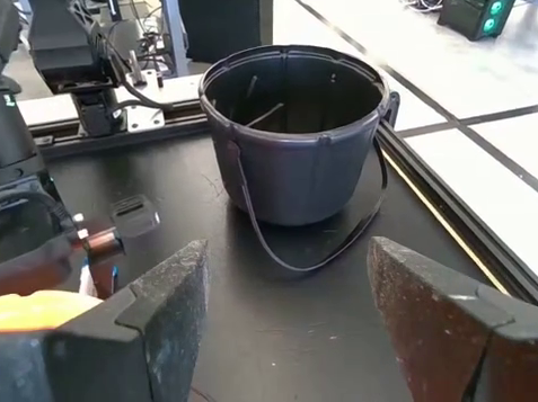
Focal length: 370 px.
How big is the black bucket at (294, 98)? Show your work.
True size ≈ 15.5 cm
Edges: (216, 154), (388, 106)
Apparent size = √((388 − 216)² + (154 − 106)²) = 179 px
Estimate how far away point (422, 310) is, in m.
0.078
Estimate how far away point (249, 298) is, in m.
0.334
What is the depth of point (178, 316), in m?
0.075
